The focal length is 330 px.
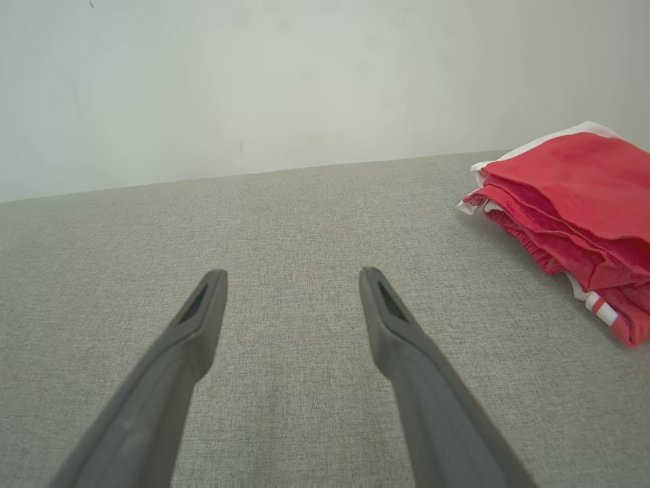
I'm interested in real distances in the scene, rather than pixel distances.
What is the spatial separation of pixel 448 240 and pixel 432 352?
0.213m

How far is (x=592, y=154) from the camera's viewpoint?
0.855ft

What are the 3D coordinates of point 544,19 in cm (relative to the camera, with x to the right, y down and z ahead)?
(34.1, -34.8, 54.5)

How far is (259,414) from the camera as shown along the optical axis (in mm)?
168

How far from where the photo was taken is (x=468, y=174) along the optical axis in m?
0.393

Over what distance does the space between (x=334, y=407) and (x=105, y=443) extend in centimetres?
13.6

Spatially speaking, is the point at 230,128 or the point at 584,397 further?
the point at 230,128

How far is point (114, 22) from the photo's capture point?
1.698 ft

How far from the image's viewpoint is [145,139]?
60.8 centimetres

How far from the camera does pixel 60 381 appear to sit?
0.186m

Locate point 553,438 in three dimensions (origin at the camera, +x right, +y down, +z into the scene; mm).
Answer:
(109, 92, 153)

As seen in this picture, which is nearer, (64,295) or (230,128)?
(64,295)

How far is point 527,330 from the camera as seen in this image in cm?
19.9

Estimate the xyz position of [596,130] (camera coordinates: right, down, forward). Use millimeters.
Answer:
(217, -91, 279)

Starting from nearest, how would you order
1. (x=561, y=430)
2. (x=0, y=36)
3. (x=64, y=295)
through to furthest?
(x=561, y=430) < (x=64, y=295) < (x=0, y=36)

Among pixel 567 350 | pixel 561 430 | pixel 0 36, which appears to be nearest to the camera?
pixel 561 430

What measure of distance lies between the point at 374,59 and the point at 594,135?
38.5cm

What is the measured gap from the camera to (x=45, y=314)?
9.02 inches

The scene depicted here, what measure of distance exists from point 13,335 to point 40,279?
0.206 feet

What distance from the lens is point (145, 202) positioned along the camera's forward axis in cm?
39.0

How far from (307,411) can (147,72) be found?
2.009 ft

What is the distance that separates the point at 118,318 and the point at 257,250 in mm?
115

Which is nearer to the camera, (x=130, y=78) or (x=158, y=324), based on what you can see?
(x=158, y=324)
